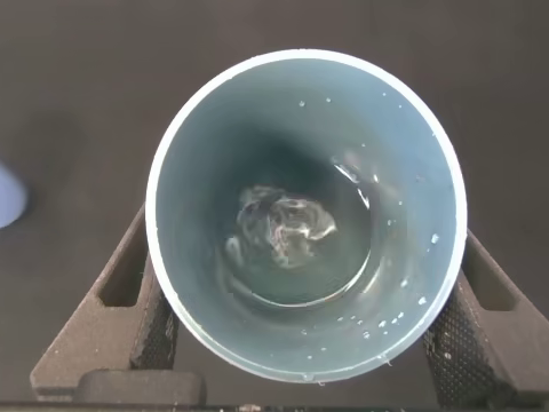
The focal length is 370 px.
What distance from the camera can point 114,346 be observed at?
3.00 inches

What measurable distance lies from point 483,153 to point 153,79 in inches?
12.95

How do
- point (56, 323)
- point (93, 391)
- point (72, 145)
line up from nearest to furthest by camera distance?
point (93, 391)
point (56, 323)
point (72, 145)

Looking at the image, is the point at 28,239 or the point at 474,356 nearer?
the point at 474,356

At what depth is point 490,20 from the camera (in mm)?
383

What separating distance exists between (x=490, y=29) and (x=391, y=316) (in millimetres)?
401

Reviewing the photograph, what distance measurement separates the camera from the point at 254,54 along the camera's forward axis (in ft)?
1.242

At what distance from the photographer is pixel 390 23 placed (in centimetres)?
38.5

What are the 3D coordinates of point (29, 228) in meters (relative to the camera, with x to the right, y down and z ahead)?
(-0.233, 0.021, 0.345)

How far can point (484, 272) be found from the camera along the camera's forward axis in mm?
97

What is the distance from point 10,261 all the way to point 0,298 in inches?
1.33

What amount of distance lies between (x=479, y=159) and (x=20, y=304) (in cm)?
44.3

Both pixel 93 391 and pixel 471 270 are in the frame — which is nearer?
pixel 93 391

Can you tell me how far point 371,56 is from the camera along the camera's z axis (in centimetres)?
37.6

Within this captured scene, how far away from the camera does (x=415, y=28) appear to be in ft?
1.259

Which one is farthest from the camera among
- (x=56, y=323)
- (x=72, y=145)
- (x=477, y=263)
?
(x=72, y=145)

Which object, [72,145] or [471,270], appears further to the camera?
[72,145]

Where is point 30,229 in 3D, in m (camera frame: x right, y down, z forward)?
(-0.232, 0.022, 0.345)

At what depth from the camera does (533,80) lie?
0.365 metres

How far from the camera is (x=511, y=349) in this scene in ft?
0.255

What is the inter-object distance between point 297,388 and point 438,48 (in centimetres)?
35.0

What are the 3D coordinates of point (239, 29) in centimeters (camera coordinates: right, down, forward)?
(-3.6, -18.3, 38.6)

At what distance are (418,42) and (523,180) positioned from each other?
16.8 centimetres
